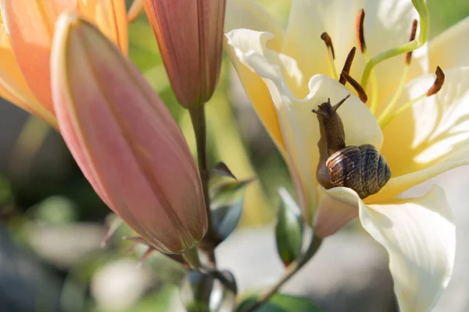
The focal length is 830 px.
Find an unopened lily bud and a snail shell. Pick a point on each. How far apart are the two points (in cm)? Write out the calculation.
Unopened lily bud: pixel (126, 137), depth ≈ 24.1 cm
Snail shell: pixel (359, 169), depth ≈ 28.6 cm
Difference in the image plane ≈ 7.5 cm
Depth difference = 28.6 − 24.1 = 4.5 cm
Total distance = √(difference in the image plane² + depth difference²) = √(7.5² + 4.5²) = 8.7 cm
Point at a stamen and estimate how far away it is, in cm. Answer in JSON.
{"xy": [402, 79], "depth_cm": 32.6}
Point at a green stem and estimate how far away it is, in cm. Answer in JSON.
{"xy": [203, 171], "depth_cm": 31.7}
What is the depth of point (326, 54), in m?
0.34
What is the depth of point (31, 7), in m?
0.27
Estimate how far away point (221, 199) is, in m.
0.34
